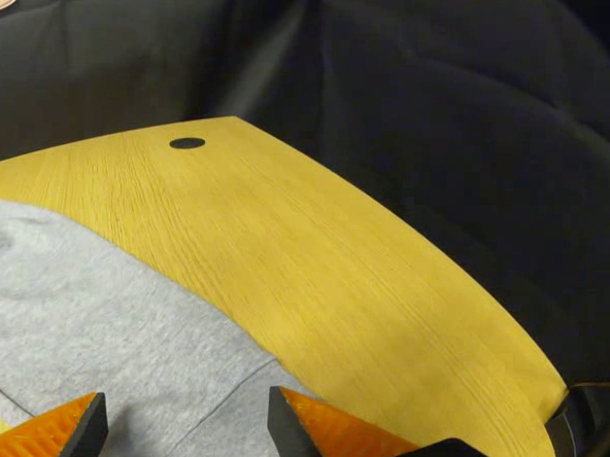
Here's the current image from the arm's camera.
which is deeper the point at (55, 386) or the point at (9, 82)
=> The point at (9, 82) is the more distant one.
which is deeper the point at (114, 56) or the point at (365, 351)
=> The point at (114, 56) is the more distant one.
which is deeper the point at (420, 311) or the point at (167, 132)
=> The point at (167, 132) is the more distant one.
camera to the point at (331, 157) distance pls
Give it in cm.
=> It's about 81.3 cm away.
